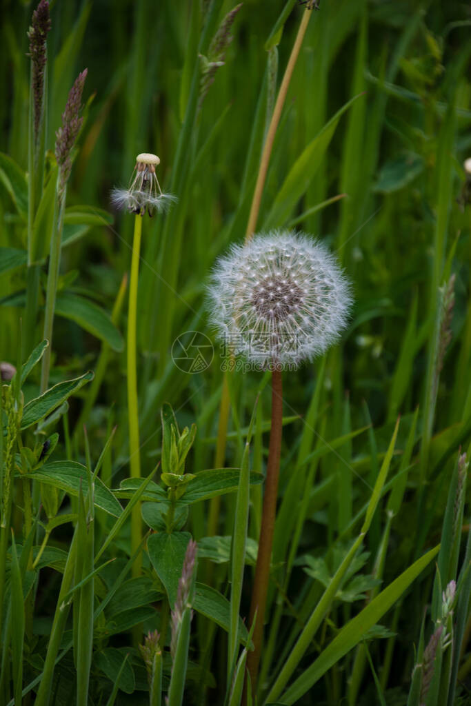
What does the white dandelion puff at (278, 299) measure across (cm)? approximately 5 centimeters
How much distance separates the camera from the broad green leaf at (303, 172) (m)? approximately 0.37 meters
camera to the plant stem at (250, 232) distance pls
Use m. approximately 0.34 meters
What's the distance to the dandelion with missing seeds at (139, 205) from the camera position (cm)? approximately 30 centimeters
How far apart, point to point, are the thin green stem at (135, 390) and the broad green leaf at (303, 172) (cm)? approximately 11 centimeters
